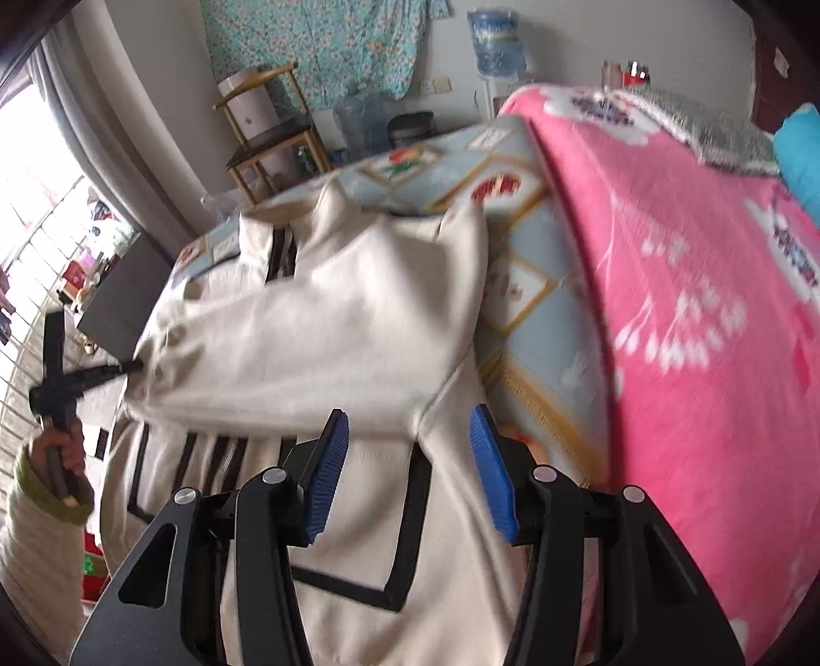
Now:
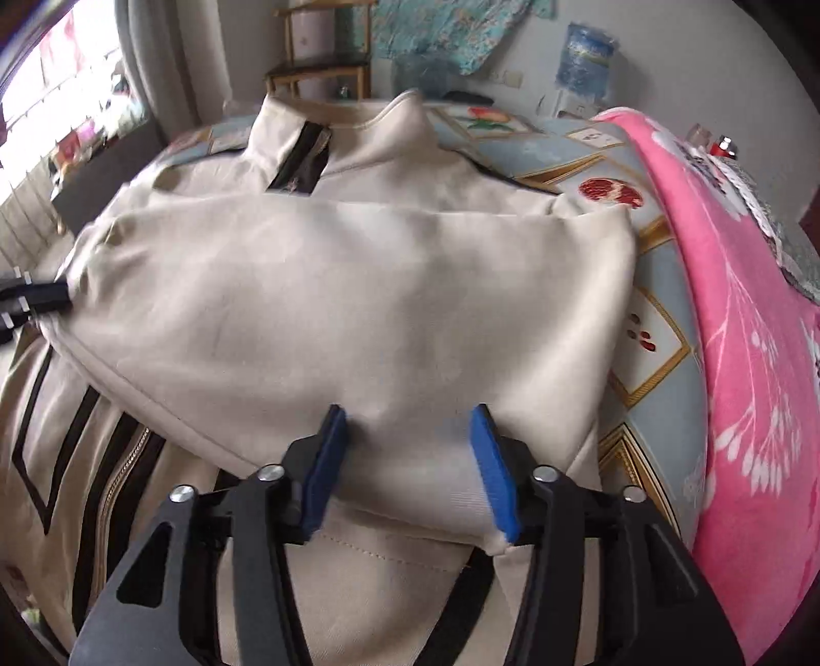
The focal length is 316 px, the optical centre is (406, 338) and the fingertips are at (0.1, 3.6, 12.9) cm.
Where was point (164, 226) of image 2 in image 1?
[206, 325]
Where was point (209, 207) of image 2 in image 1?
[233, 305]
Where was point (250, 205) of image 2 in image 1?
[259, 295]
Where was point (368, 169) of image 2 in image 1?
[323, 246]
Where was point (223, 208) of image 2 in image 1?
[243, 302]
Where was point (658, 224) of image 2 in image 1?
[532, 196]
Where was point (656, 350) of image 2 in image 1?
[522, 293]
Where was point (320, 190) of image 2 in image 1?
[298, 271]
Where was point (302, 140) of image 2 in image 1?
[275, 241]
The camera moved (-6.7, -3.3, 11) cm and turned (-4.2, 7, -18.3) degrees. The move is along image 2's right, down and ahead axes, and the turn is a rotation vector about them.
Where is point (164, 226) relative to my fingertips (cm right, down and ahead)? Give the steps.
Same point in image 1: (206, 325)
Lens distortion: too large to triangulate
Depth by eye ~ 19.1 cm
Right of the camera ~ -20.0 cm
Down from the camera ~ -9.3 cm
From the fingertips = (right, down, depth) - fingertips = (-20.0, -9.3, 19.1) - (0.1, 3.6, 12.9) = (-20.1, -12.9, 6.2) cm
Would closing now pinch that exact spot? no
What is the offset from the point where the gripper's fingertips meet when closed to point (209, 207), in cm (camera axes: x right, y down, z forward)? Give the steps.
Same point in image 1: (233, 305)
Lens distortion: too large to triangulate
Depth by eye ~ 18.8 cm
Right of the camera ~ -14.8 cm
Down from the camera ~ -9.8 cm
From the fingertips = (right, down, depth) - fingertips = (-14.8, -9.8, 18.8) - (0.1, 3.6, 12.9) = (-14.9, -13.4, 5.9) cm
Would closing now pinch that exact spot? no
